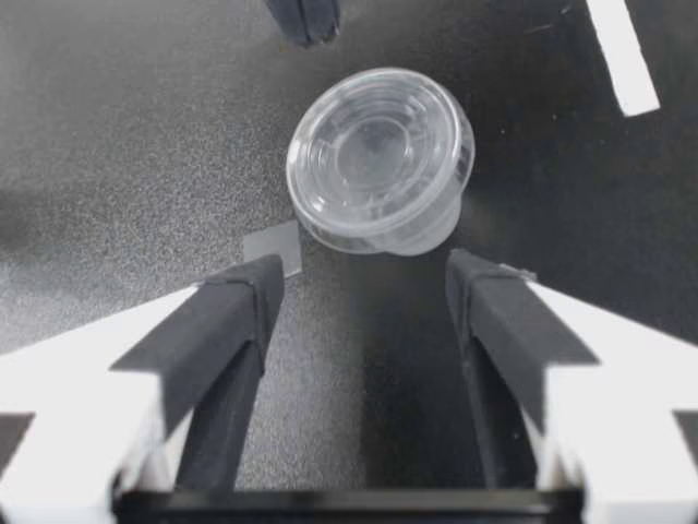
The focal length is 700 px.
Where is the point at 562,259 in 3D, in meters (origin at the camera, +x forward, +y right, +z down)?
(0.166, 0.052, -0.003)

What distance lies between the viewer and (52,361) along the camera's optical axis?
2.93 inches

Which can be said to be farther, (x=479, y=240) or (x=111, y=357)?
(x=479, y=240)

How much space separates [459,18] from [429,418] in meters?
0.116

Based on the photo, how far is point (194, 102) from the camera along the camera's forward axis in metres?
0.228

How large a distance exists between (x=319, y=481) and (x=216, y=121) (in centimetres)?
11.6

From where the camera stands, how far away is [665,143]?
166mm

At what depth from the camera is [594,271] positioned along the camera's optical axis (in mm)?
162

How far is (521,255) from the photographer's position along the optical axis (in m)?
0.170

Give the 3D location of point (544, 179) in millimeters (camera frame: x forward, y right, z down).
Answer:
(174, 50, -23)

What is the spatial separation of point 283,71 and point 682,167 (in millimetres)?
121

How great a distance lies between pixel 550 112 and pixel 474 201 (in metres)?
0.030

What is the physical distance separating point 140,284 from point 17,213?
7.1 centimetres

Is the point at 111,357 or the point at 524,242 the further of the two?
the point at 524,242

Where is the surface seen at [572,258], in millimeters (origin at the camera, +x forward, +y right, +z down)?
(165, 54, -3)

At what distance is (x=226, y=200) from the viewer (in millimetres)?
208

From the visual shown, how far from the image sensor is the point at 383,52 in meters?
0.209

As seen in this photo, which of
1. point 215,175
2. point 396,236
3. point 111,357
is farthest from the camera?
point 215,175

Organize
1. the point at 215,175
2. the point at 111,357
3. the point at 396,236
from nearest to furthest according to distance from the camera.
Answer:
the point at 111,357 < the point at 396,236 < the point at 215,175

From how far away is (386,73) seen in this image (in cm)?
16.3

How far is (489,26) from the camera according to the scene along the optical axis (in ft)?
0.646
